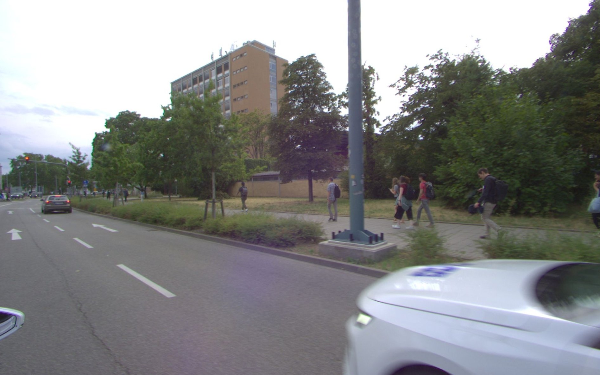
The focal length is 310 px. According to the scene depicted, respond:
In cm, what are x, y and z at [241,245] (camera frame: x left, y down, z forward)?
(163, 157, 868)

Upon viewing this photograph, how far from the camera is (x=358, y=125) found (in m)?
6.87

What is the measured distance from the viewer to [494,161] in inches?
474

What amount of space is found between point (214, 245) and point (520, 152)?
11.8 metres

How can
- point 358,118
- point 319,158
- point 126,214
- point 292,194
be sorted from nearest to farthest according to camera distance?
1. point 358,118
2. point 126,214
3. point 319,158
4. point 292,194

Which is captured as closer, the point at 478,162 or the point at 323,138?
the point at 478,162

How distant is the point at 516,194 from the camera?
11.7m

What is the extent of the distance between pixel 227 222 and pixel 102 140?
7835cm

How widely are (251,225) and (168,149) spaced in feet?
89.1

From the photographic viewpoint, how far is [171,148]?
32.8 m

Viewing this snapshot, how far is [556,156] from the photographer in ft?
36.9

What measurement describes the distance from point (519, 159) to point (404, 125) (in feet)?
34.7

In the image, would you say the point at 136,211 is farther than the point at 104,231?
Yes

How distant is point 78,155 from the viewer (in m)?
32.1

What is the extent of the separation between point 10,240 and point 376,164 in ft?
77.5

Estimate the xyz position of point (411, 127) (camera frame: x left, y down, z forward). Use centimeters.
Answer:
(-862, -444, 2407)

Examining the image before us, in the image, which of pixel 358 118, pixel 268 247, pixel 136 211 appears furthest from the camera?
pixel 136 211

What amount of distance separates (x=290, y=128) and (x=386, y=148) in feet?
24.0

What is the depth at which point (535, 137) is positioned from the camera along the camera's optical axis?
12625mm

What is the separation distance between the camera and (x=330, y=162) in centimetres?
2260

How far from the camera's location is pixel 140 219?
606 inches

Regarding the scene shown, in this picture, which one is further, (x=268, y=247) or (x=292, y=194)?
(x=292, y=194)

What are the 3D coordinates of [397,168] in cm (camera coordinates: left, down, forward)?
(-843, -161, 2704)
